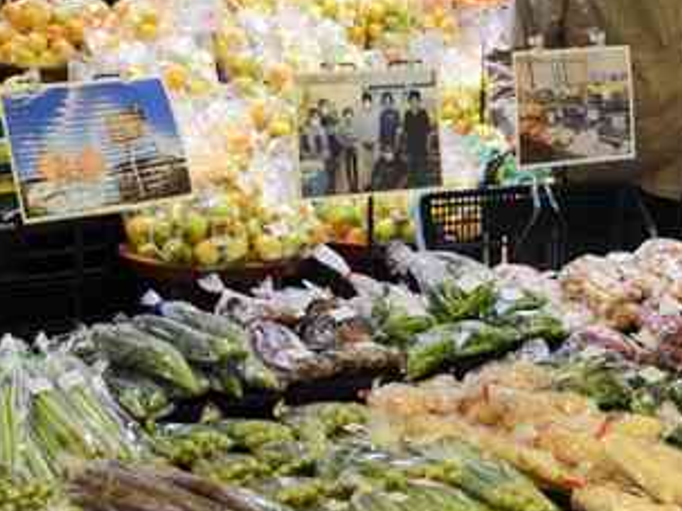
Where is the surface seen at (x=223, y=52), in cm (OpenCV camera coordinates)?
(-33, -57, 525)

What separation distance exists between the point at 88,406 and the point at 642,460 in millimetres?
953

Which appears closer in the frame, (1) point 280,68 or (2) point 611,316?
(2) point 611,316

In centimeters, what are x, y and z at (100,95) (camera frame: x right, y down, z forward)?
(-47, -31, 366)

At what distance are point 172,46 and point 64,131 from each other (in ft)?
4.52

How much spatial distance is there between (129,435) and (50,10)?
8.09ft

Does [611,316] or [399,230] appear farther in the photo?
[399,230]

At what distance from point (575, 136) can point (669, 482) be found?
1.52 meters

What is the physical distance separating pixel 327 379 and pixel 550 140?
955mm

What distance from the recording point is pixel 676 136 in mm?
4708

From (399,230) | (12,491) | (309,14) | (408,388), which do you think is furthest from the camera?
(309,14)

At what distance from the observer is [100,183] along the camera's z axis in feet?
11.9

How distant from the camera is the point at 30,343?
393 centimetres

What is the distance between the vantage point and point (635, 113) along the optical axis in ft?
15.4

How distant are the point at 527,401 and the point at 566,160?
44.3 inches

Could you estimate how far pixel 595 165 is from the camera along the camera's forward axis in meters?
4.59

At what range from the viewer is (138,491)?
9.10 ft

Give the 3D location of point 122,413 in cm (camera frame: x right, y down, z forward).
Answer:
(-37, 27, 325)

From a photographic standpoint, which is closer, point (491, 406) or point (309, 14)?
point (491, 406)

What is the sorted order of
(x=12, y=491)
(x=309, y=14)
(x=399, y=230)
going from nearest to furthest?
(x=12, y=491) → (x=399, y=230) → (x=309, y=14)

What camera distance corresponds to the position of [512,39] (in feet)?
15.9

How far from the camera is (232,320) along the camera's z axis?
3.69 m

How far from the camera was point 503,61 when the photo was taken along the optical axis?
4975 mm
